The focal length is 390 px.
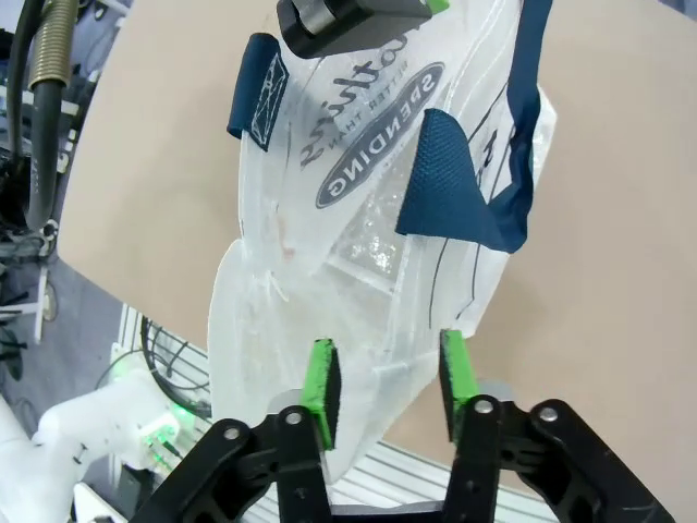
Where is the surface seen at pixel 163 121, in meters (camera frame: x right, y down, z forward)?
(-0.258, -0.206, 0.481)

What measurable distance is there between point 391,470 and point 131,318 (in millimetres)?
581

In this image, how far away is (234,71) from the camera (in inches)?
17.50

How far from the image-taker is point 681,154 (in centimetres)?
29.4

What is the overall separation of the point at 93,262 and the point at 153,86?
0.291 metres

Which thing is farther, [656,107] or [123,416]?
[123,416]

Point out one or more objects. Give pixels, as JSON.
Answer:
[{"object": "loose navy strap", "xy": [469, 185]}]

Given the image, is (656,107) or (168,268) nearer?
(656,107)

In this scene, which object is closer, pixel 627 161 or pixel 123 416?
pixel 627 161

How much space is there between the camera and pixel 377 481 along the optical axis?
536mm

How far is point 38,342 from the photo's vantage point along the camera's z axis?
2007 millimetres

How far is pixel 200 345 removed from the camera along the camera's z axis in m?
0.481

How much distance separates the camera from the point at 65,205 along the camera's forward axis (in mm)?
568

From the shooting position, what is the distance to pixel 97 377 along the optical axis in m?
1.831

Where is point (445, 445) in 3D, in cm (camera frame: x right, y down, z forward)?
(10.4, 18.9, 38.8)

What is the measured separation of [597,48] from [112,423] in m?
0.874

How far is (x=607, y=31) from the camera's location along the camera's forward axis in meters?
0.303

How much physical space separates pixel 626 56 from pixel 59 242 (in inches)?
35.10
